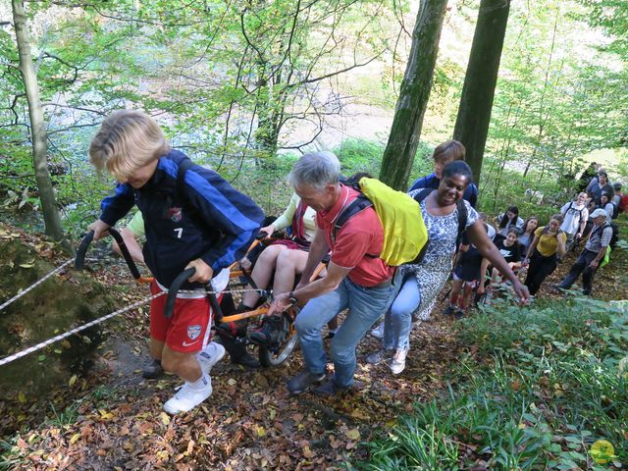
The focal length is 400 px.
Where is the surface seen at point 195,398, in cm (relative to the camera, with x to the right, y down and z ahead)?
(-93, 129, 313)

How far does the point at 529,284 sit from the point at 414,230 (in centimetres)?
681

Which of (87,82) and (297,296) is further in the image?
(87,82)

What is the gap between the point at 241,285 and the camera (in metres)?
4.23

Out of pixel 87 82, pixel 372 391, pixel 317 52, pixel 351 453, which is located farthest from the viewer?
pixel 317 52

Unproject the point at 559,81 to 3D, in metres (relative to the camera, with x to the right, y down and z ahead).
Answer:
(7.94, -4.96, 12.87)

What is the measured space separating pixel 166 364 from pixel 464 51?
41.0 feet

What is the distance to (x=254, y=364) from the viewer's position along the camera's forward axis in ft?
12.5

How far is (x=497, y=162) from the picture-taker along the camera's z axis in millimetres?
14062

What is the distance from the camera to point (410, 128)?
5.60m

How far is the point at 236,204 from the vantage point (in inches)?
97.5

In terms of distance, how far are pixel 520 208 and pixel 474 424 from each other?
522 inches

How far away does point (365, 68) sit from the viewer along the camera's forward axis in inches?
494

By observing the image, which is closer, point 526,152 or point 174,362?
point 174,362

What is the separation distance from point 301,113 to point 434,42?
188 inches

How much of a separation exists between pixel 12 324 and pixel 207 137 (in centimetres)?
478

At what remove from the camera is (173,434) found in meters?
2.89

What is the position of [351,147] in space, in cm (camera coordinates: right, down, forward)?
(147, -341, 1546)

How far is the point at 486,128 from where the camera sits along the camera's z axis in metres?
7.50

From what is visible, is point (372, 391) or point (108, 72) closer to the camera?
point (372, 391)

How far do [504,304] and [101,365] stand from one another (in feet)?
15.5

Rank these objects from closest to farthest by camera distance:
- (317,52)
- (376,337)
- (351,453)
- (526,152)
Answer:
(351,453) < (376,337) < (317,52) < (526,152)

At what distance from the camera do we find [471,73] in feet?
24.2
